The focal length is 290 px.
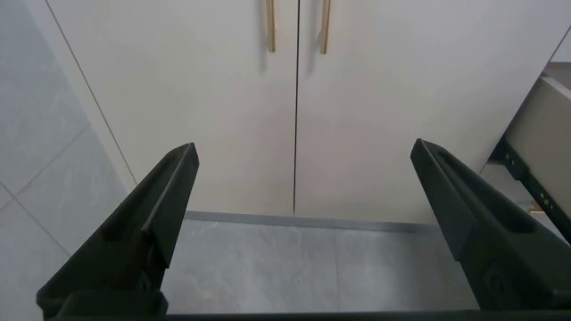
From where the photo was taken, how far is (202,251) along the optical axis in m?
0.877

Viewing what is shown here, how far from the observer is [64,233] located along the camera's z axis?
1.913 feet

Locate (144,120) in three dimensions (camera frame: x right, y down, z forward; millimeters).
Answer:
(-305, -91, 619)

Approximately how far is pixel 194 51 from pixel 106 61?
0.580 feet

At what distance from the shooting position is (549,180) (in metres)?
0.487

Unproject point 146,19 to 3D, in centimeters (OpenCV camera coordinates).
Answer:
(-23.2, -23.8, 47.4)

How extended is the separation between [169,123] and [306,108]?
29.7cm

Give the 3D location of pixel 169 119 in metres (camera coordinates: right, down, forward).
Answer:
(-0.246, -0.093, 0.610)

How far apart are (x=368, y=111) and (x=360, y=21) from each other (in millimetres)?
168

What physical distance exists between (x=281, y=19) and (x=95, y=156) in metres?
0.524

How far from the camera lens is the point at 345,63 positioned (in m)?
0.501

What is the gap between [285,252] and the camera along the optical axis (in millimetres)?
872

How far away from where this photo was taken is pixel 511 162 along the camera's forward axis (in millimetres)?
574

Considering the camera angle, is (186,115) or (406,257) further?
(406,257)

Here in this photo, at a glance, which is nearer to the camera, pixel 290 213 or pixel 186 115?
pixel 186 115

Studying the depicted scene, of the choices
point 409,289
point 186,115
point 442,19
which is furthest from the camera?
point 409,289

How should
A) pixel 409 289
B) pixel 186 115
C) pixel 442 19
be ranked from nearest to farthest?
pixel 442 19 < pixel 186 115 < pixel 409 289

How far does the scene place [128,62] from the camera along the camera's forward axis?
532 mm

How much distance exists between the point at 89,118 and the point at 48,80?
114 mm

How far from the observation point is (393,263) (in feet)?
2.747

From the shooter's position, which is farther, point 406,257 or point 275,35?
point 406,257

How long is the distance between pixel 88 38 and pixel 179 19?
180 mm

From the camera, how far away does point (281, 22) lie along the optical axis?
464 millimetres
